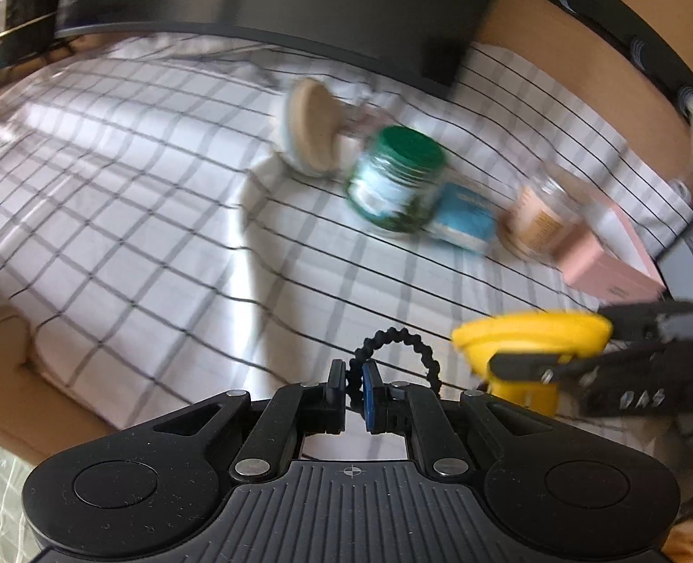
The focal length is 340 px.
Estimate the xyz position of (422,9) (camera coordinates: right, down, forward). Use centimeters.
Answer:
(8.3, -30.9, 28.0)

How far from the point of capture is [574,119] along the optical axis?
15.83 inches

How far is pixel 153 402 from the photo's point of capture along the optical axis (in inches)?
6.13

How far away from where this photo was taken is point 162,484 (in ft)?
0.16

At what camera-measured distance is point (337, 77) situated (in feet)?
1.35

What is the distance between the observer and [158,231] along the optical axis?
230 millimetres

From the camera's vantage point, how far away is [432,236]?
0.928 ft

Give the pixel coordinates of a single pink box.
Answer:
(606, 261)

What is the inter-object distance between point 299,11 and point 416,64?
6.22 inches

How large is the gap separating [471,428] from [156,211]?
26.8 cm

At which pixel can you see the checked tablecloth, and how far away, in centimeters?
(125, 207), 23.3 centimeters

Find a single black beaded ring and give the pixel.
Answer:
(397,346)

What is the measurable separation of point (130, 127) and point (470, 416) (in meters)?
0.37

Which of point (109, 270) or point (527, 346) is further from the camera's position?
point (109, 270)

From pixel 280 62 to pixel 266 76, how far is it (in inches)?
1.90

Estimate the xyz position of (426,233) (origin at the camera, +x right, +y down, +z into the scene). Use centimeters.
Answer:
(6.9, -4.1, 28.1)

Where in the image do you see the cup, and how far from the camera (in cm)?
[530, 340], 16.2 cm

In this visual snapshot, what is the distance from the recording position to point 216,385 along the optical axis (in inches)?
6.91

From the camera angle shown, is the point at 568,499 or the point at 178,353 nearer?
the point at 568,499

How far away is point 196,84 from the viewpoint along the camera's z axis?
0.30 metres
